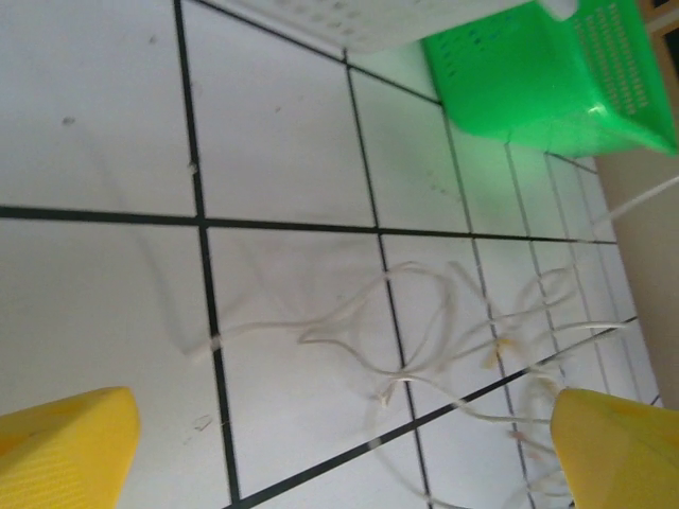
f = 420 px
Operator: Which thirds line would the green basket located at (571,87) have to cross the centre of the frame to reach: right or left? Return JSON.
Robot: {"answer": "left"}
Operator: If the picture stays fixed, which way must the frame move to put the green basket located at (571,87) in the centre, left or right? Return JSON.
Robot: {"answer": "right"}
